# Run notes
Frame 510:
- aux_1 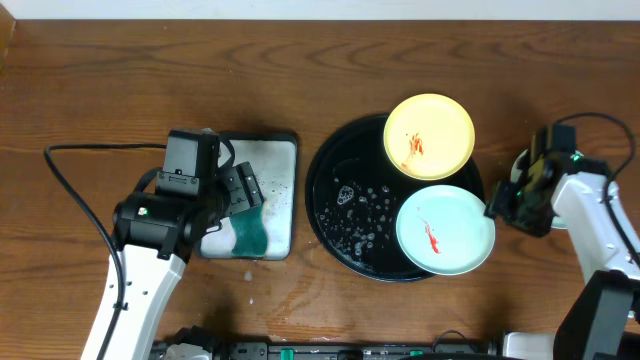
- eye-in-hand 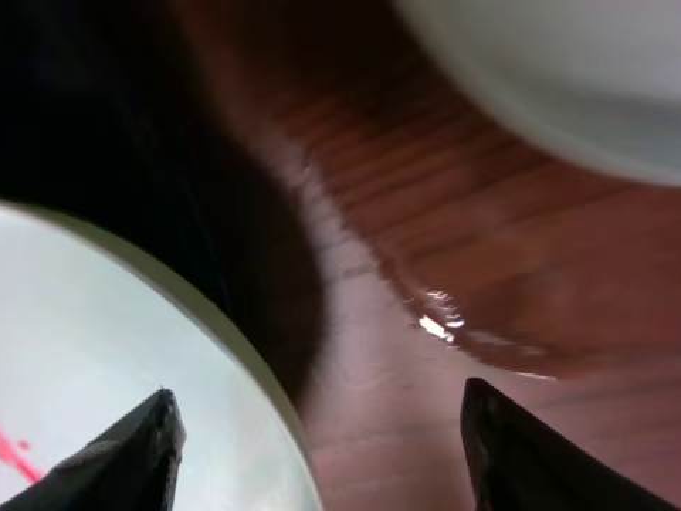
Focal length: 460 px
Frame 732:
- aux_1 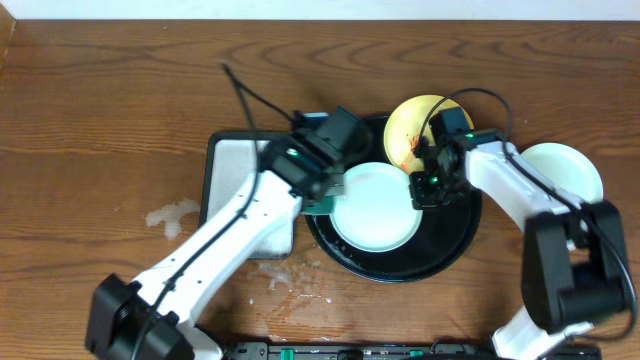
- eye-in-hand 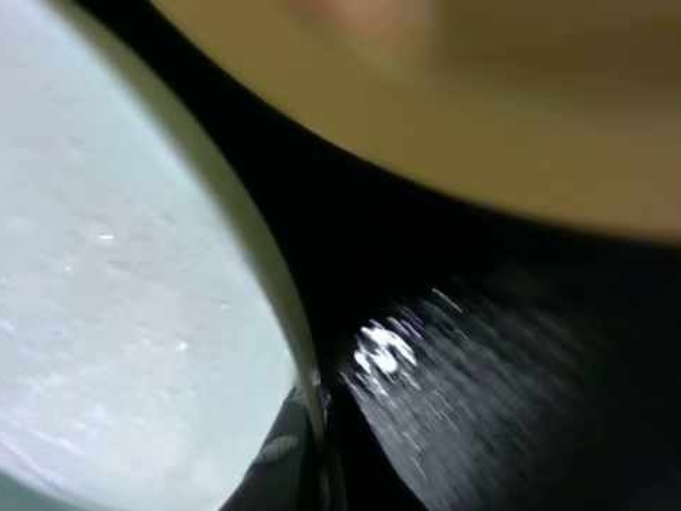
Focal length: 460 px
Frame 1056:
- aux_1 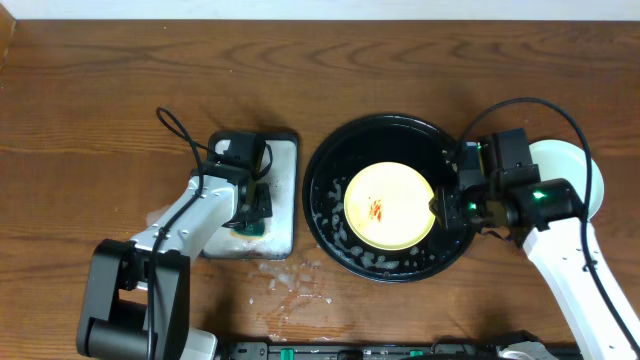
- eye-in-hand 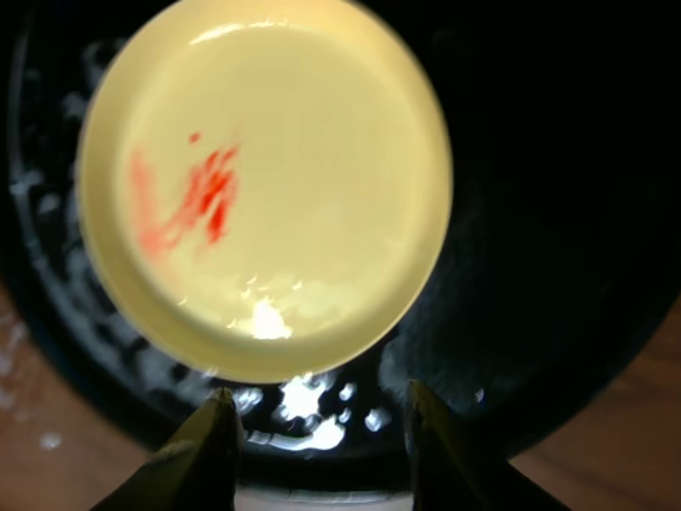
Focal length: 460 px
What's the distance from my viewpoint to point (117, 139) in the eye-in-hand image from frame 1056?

23.9cm

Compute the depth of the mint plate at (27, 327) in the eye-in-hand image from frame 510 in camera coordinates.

14.5cm

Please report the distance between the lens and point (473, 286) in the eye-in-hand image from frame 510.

14.4cm

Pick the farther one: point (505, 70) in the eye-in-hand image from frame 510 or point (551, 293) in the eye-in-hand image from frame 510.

point (551, 293) in the eye-in-hand image from frame 510

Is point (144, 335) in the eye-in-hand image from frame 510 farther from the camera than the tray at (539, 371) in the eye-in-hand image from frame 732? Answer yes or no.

yes

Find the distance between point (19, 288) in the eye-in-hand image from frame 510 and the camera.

13.9cm

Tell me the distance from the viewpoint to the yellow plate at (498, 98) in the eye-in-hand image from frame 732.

7.9cm

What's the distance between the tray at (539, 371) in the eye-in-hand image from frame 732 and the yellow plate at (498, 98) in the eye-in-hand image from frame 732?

5.8cm

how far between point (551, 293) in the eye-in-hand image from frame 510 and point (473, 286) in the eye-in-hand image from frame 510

2.4cm

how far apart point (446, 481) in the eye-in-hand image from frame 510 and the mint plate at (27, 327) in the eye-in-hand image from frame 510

16.3cm

